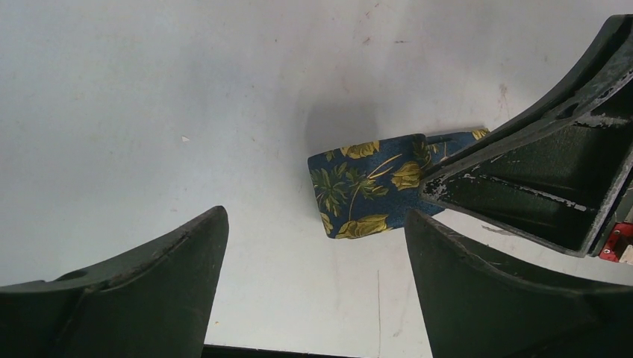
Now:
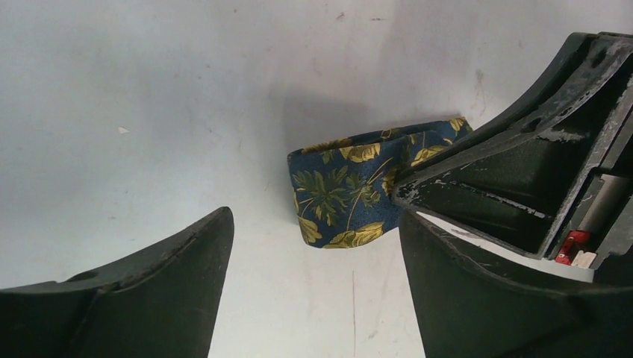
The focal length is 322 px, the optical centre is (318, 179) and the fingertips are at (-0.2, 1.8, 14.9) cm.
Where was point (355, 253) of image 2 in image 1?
[381, 253]
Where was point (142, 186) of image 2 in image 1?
[198, 185]
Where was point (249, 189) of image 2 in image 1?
[285, 190]
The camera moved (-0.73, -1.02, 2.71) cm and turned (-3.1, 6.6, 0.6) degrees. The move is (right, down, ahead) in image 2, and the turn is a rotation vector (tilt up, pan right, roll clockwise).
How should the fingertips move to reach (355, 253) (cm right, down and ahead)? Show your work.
In image 1: (381, 253)
Lens distortion: small
Corrected for the turn = (381, 253) rotated by (3.1, -6.6, -0.6) degrees = (343, 233)
Shift in y = 233 − 253 = -20 px
Pixels from centre = 233 − 179 = 54 px
Depth = (focal length × move down − pixels from centre × move ahead) ÷ shift = (322 × (-1.02) − 54 × 2.71) ÷ (-20) = (-328.44 − 146.34) ÷ (-20) = -474.78 ÷ (-20) = 23.7 cm
Right of the camera = (x − centre x) × depth ÷ focal length = (355 − 318) × 23.7 ÷ 322 = 2.7 cm
Down from the camera = (y − centre y) × depth ÷ focal length = (253 − 179) × 23.7 ÷ 322 = 5.4 cm
Offset = (right, down, depth) − fingertips = (2.7, 5.4, 23.7) − (-0.2, 1.8, 14.9) = (2.9, 3.6, 8.8) cm
Between the fingers? no
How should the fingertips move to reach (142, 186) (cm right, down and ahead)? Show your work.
In image 1: (198, 185)
Lens distortion: small
Corrected for the turn = (198, 185) rotated by (3.1, -6.6, -0.6) degrees = (154, 169)
Shift in y = 169 − 186 = -17 px
Pixels from centre = 169 − 179 = -10 px
Depth = (focal length × move down − pixels from centre × move ahead) ÷ shift = (322 × (-1.02) − (-10) × 2.71) ÷ (-17) = (-328.44 − (-27.1)) ÷ (-17) = -301.34 ÷ (-17) = 17.7 cm
Right of the camera = (x − centre x) × depth ÷ focal length = (142 − 318) × 17.7 ÷ 322 = -9.7 cm
Down from the camera = (y − centre y) × depth ÷ focal length = (186 − 179) × 17.7 ÷ 322 = 0.4 cm
Offset = (right, down, depth) − fingertips = (-9.7, 0.4, 17.7) − (-0.2, 1.8, 14.9) = (-9.5, -1.4, 2.8) cm
Between the fingers? no
